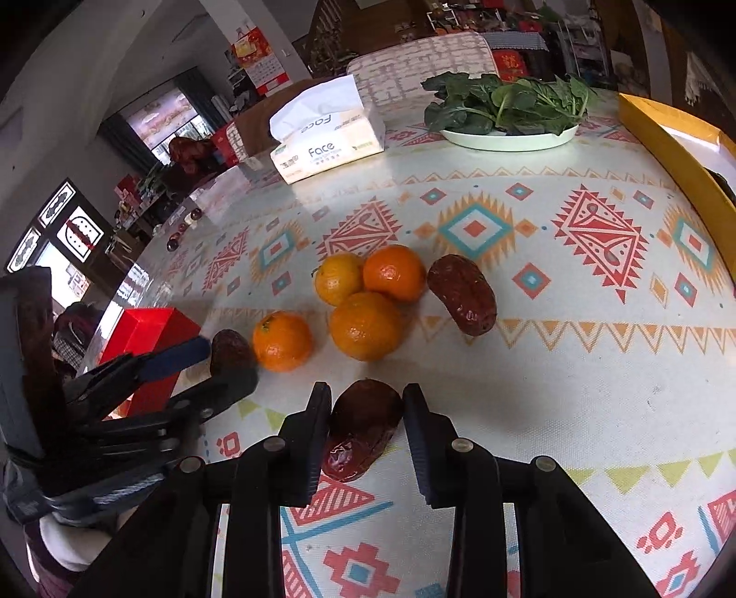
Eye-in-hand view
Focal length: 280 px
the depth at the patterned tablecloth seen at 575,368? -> Roughly 3.9 inches from the viewpoint.
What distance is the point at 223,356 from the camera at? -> Estimated at 6.4 inches.
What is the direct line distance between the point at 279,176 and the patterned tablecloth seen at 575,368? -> I'd say 17.9 inches.
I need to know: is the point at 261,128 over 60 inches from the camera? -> no
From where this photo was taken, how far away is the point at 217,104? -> I'd say 175.6 inches.
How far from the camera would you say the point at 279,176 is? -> 15.8 inches or so.
